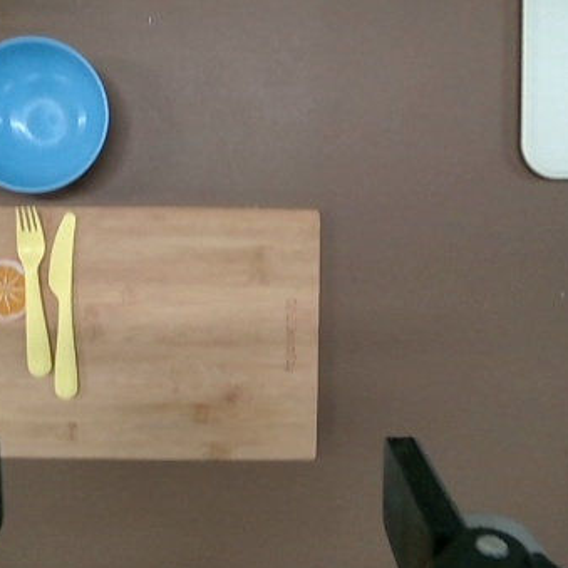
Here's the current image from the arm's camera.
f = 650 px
Tell me how far the end effector's fingertips are from the wooden cutting board at (193, 299). (in cm)
Around 44.9 cm, I'd say.
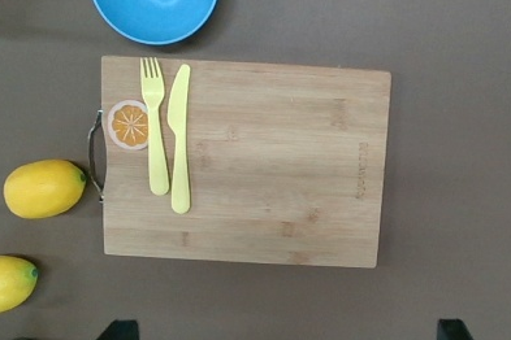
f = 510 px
Tell me how far the end effector's fingertips are from the wooden cutting board at (286, 140). (in cm)
Around 42.9 cm, I'd say.
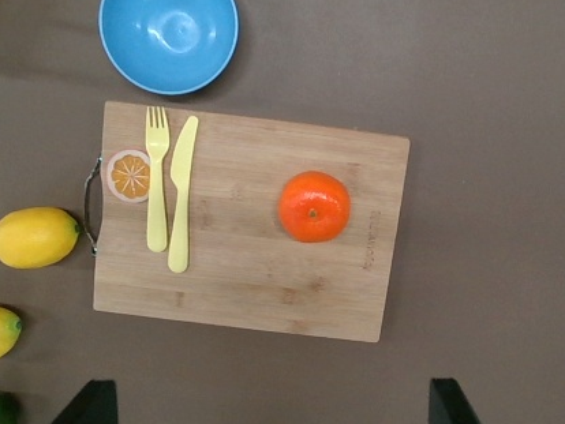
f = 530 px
Tell me how far the end effector's fingertips are from the wooden cutting board at (251, 278). (in cm)
Around 43.7 cm, I'd say.
